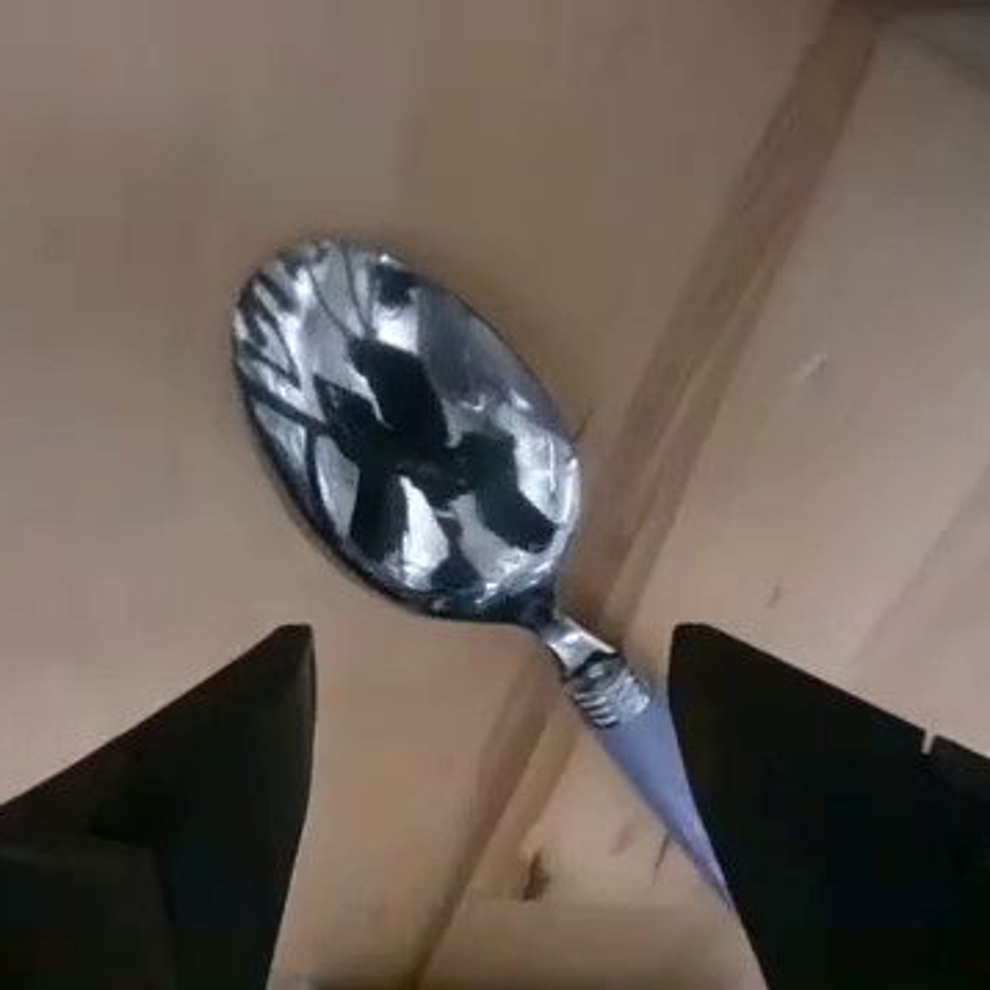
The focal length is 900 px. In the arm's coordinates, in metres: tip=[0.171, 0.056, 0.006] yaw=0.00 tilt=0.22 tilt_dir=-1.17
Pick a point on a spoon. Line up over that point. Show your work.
Spoon: at (405, 454)
Spot straight below the gripper: (493, 594)
Offset right in the picture ≈ -0.011 m
Offset up in the picture ≈ 0.020 m
Picture right, in the arm's axes = (cos(yaw), sin(yaw)) = (cos(0.00), sin(0.00)) = (1.000, 0.000)
Picture up, in the arm's axes = (-sin(yaw), cos(yaw)) = (0.000, 1.000)
Move = offset right × picture right + offset up × picture up = -0.011 × (1.000, 0.000) + 0.020 × (0.000, 1.000) = (-0.011, 0.020) m
Goal = tip + move = (0.171, 0.056) + (-0.011, 0.020) = (0.160, 0.076) m
Distance to move = √((-0.011)² + 0.020²) = 0.023 m
Already lined up (within 0.02 m)? 0.023 ≥ 0.02, so no
